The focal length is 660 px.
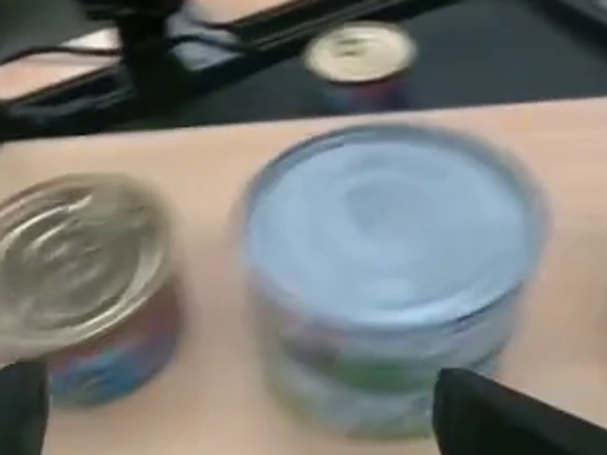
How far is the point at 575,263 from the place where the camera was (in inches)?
10.39

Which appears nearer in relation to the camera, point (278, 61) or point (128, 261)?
point (128, 261)

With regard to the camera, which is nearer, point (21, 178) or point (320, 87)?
point (21, 178)

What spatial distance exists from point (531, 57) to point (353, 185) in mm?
476

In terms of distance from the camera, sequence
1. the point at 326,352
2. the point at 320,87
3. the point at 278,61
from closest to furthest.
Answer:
the point at 326,352
the point at 320,87
the point at 278,61

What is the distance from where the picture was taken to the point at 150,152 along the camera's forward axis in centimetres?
32.9

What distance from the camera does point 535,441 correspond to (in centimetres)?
8.5

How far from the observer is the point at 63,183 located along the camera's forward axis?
251mm

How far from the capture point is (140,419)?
0.729 ft

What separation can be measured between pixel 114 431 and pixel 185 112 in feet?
1.403

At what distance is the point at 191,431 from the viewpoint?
21.9cm

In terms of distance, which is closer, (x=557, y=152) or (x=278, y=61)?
(x=557, y=152)

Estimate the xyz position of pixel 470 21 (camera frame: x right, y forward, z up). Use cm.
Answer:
(15.3, 67.1, 19.4)

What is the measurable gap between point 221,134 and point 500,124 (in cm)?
13.1

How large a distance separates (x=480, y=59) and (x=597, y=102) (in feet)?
1.005

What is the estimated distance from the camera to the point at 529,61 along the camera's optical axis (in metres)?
0.616

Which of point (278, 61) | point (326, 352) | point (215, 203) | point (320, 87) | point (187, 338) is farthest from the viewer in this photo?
point (278, 61)

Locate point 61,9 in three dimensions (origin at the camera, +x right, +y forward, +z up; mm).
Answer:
(-1022, 2698, 928)

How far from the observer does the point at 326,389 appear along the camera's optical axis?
19.8 cm

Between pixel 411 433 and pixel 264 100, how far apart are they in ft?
1.452

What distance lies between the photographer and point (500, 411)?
0.302 ft

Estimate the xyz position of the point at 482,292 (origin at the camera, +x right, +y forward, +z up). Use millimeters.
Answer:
(44, 175, -17)

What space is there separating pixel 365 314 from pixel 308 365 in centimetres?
3.0
